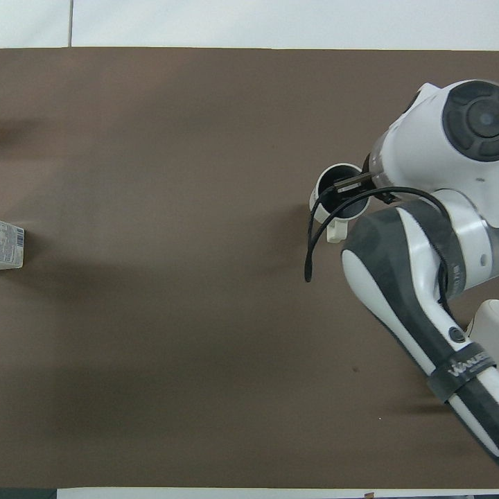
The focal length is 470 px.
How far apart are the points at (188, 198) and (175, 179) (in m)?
0.043
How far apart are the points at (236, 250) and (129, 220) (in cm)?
20.3
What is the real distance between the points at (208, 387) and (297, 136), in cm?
48.1
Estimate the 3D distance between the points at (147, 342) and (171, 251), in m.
0.165
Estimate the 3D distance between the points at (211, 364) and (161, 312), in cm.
12.9
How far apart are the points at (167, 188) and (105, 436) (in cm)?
45.1
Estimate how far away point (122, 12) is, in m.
0.912
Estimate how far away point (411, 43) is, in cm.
90.4
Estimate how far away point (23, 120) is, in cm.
88.1
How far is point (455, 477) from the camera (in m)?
0.814
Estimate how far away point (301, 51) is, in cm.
89.3
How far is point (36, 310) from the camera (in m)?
0.843
